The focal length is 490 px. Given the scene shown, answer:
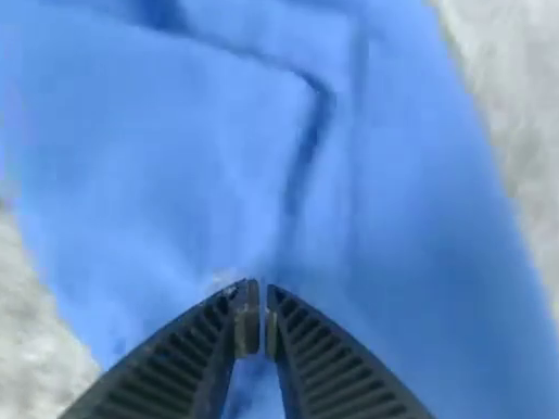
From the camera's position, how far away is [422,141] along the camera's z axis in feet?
0.460

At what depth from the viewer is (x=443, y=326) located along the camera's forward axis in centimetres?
14.9

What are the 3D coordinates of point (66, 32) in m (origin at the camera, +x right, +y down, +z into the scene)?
(-0.054, -0.046, 0.128)

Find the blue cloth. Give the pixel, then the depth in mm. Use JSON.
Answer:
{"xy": [205, 117], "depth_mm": 133}

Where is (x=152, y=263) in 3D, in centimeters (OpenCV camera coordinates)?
(-3.6, 1.5, 14.0)

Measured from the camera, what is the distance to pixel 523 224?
0.157 metres

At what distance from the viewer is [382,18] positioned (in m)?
0.138

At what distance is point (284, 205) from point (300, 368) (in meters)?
0.052

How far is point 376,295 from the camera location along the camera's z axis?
0.481 feet

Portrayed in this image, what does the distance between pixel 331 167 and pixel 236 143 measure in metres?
0.028

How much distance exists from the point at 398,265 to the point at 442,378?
3.9cm

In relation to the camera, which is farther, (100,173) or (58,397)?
(58,397)

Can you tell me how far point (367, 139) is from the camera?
0.139 metres

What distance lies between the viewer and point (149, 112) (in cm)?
13.1

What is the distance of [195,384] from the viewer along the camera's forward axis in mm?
95

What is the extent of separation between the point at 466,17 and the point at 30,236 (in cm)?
13.8

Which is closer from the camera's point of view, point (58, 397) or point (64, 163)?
point (64, 163)
